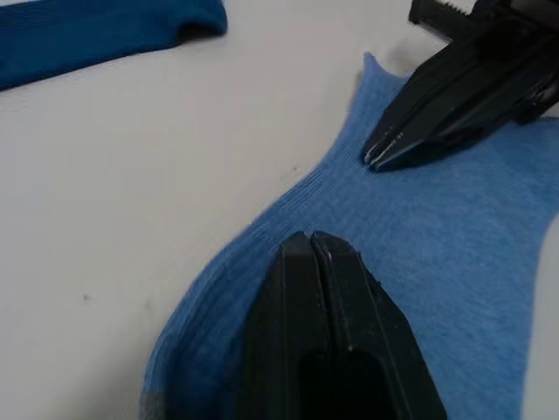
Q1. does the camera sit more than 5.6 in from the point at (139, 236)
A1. No.

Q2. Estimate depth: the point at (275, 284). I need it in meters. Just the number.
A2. 0.071

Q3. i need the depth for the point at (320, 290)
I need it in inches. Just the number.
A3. 2.6

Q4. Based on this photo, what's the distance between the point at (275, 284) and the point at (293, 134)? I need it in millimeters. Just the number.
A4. 79

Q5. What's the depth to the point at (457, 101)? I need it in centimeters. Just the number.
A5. 11.8

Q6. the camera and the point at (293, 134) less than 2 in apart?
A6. No.

